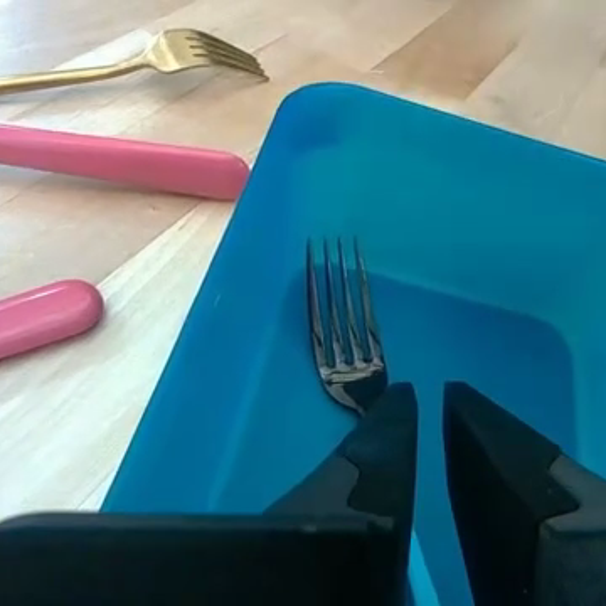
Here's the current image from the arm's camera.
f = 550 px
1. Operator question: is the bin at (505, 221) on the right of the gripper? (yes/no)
yes
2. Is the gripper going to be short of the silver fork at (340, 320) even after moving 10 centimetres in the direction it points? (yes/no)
no
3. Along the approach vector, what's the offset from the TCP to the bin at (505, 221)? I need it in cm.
8.3 centimetres
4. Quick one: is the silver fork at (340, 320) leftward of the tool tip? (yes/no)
yes
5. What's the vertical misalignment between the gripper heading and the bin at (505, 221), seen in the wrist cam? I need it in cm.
up: 2.1 centimetres
